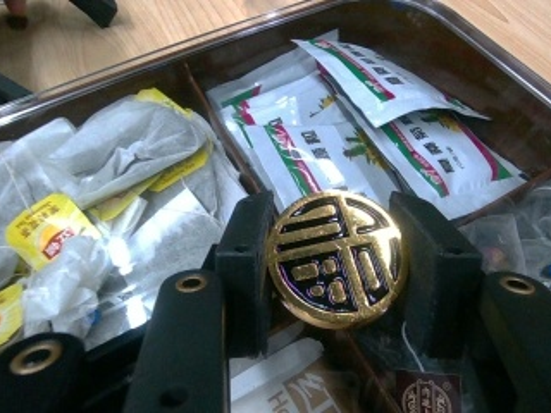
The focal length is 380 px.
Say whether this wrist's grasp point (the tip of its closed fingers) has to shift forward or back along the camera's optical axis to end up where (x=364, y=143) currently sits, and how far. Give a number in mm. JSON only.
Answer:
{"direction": "forward", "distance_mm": 48}

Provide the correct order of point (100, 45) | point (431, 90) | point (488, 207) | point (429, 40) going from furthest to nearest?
1. point (100, 45)
2. point (429, 40)
3. point (431, 90)
4. point (488, 207)

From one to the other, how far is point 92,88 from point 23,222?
0.061 meters

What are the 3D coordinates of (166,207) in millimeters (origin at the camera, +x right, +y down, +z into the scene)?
(-43, 0, 150)

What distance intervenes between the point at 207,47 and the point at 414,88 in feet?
0.310

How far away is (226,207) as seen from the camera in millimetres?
154

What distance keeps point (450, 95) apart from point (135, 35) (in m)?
0.221

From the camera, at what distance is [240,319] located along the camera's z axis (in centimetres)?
7.4

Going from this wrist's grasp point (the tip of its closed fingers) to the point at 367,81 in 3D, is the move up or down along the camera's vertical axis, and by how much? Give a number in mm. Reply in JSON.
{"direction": "up", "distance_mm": 61}

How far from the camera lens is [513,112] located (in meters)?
0.165

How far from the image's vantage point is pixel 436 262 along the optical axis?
0.070 m

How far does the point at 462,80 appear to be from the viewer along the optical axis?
184mm

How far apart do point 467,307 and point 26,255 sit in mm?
152

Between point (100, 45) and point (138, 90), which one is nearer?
point (138, 90)

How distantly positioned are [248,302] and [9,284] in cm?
12.5

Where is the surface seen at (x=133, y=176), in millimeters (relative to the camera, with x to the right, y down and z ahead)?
(-54, -11, 145)

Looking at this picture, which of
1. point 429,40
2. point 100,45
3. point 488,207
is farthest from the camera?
point 100,45

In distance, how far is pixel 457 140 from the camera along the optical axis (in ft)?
0.529

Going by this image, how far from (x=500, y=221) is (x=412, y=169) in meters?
0.038

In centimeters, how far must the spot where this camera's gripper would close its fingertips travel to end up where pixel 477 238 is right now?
6.3

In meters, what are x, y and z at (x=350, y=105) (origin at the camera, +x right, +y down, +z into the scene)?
(0.033, -0.044, 0.161)

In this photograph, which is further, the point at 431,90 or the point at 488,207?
the point at 431,90

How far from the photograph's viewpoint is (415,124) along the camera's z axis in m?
0.159

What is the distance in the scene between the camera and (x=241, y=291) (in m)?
0.073

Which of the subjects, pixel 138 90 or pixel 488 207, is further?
pixel 138 90

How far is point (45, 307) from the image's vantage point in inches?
4.57

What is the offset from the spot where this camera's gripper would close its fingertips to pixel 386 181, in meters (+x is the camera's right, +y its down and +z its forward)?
(0.031, -0.017, 0.040)
